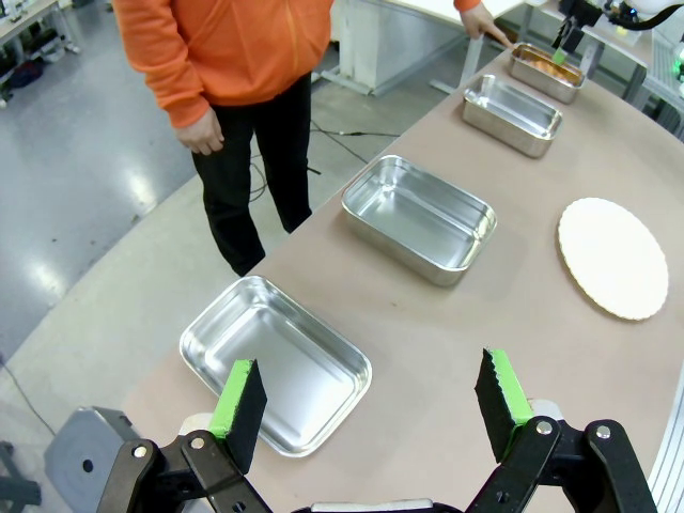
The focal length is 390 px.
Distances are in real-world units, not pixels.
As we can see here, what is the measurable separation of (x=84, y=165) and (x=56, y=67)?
199.4 centimetres

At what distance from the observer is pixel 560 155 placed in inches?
24.74

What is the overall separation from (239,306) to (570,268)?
44.4 cm

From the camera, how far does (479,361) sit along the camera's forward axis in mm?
429

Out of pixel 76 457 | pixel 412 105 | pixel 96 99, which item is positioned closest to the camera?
pixel 76 457

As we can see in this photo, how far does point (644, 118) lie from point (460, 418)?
3.055ft

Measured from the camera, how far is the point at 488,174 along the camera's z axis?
1.943 feet

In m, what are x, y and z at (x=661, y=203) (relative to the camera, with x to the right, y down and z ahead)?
(0.636, -0.117, 0.579)

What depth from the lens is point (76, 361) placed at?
131.2cm

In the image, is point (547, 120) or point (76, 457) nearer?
point (547, 120)

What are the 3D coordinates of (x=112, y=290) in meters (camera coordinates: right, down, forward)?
(-0.999, 0.122, 1.488)

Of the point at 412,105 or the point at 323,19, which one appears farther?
the point at 412,105

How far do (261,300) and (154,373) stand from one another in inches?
6.29

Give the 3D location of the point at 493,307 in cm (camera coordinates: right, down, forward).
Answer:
(19.3, 5.7, 46.8)

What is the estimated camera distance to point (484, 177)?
0.588 meters

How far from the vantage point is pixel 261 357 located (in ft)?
1.410

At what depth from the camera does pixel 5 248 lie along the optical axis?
1.592 meters

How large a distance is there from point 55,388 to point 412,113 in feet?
7.453

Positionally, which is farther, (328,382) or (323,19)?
(323,19)

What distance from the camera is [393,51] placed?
2.114 m

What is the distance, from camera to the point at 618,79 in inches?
99.76

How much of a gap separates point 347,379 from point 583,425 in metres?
0.298

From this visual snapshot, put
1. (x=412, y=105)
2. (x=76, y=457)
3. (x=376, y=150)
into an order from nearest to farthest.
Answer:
1. (x=76, y=457)
2. (x=376, y=150)
3. (x=412, y=105)
